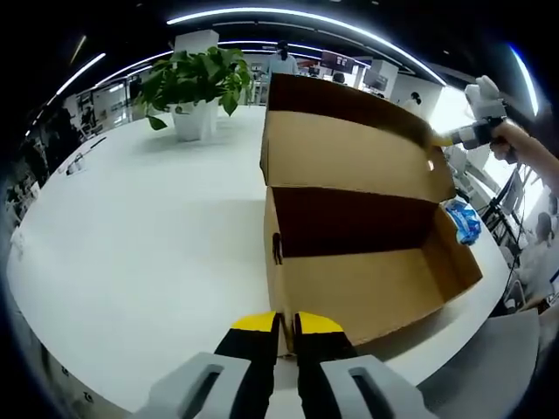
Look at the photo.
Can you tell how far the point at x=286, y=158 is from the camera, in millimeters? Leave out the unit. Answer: 206
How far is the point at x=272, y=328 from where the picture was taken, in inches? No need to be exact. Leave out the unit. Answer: 3
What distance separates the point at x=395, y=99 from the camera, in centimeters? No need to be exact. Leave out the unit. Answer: 401
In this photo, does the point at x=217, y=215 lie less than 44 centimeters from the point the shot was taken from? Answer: yep
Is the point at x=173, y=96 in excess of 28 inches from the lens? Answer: nope
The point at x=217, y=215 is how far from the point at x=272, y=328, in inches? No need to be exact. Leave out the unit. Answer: 9
